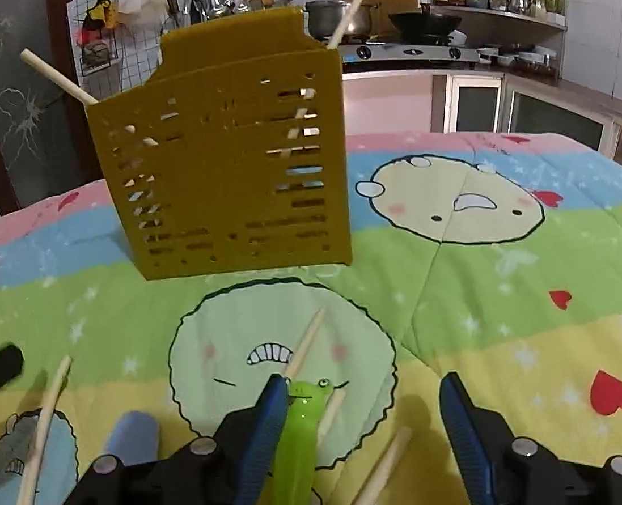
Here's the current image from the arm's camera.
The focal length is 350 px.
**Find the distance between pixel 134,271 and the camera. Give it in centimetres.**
About 24.4 centimetres

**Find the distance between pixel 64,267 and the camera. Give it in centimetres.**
About 26.2 centimetres

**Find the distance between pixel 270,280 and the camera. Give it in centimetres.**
About 21.3 centimetres

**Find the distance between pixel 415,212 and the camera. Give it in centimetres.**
About 25.1 centimetres

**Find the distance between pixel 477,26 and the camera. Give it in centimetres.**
About 155.2 centimetres

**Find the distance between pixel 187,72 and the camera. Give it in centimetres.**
About 16.0 centimetres

